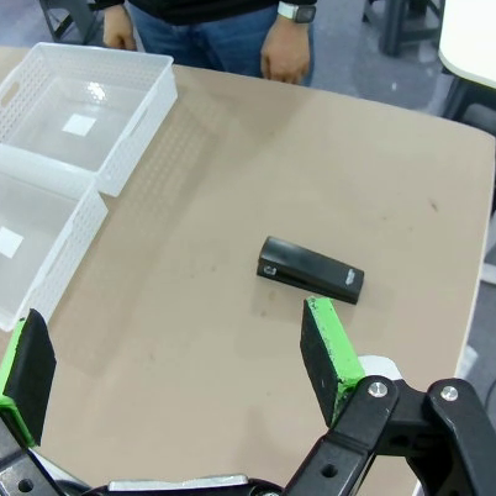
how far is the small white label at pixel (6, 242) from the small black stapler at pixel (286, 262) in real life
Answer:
404 mm
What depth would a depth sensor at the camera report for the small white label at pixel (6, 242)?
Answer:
599 mm
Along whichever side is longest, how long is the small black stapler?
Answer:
110 mm
